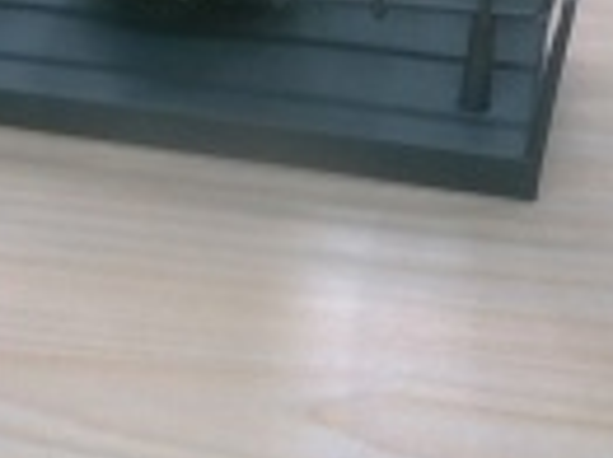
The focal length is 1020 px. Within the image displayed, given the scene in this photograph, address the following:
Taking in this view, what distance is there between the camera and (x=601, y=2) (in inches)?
15.34

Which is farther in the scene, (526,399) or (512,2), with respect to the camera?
(512,2)

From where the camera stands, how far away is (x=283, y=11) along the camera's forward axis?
30.9 cm

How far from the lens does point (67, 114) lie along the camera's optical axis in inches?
11.70

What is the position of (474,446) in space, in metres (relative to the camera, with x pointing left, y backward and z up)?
(-0.035, -0.217, -0.045)

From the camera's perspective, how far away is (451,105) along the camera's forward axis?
287 millimetres

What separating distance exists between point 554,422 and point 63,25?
7.41 inches

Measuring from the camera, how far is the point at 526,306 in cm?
25.0

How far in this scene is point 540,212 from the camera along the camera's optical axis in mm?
279

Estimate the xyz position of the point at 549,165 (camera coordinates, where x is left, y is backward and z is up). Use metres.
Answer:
(-0.070, -0.298, 0.019)

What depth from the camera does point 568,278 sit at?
25.9cm

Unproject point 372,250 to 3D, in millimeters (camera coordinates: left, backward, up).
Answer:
(-17, -265, -5)

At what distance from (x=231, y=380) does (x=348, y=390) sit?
0.085 feet

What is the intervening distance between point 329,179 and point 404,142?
0.081 feet

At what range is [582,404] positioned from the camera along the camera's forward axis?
22.6 cm

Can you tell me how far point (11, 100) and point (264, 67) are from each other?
0.076 m

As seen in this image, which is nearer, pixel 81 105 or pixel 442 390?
pixel 442 390

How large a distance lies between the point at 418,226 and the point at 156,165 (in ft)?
0.254

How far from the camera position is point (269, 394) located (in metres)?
0.225

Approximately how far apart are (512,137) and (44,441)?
14.6 cm

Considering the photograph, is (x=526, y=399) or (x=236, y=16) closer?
(x=526, y=399)
